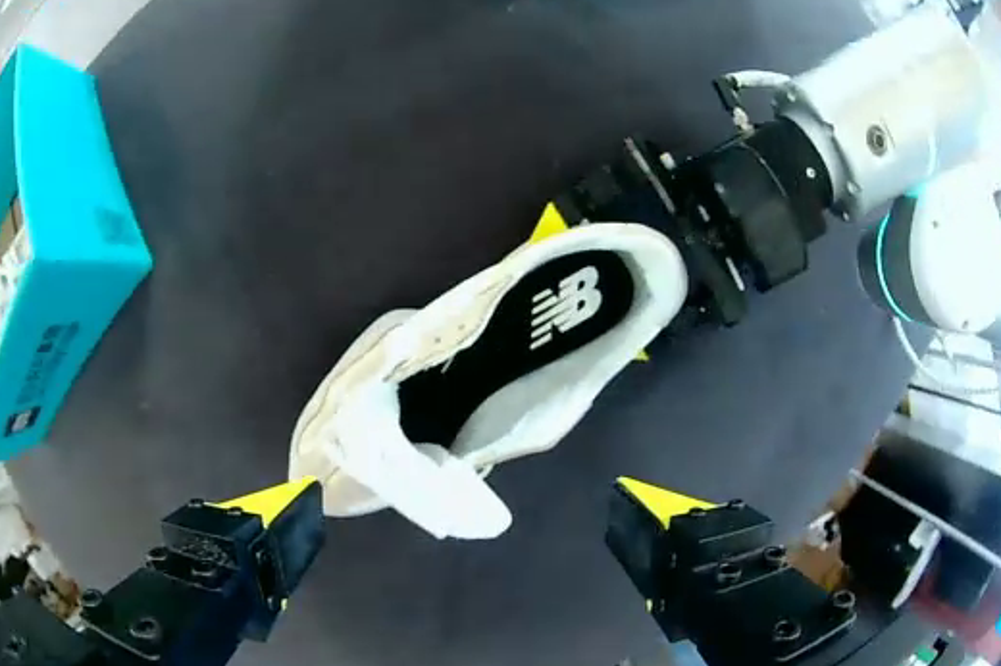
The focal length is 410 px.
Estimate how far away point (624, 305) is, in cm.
24.3
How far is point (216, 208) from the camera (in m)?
0.279
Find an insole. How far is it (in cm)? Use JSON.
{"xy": [572, 301], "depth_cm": 25.1}
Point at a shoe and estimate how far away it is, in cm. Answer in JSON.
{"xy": [468, 384], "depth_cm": 27.0}
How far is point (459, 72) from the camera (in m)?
0.272
